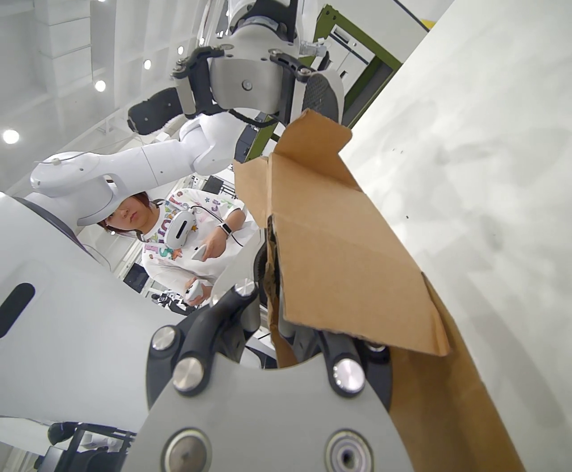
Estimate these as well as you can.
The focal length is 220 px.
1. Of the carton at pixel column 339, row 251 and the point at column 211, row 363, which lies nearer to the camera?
The point at column 211, row 363.
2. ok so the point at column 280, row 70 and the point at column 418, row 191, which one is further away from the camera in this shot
The point at column 418, row 191.
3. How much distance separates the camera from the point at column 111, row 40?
331 cm.
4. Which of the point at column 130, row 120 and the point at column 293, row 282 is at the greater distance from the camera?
The point at column 130, row 120.
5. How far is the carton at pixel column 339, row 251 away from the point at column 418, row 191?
23 cm.
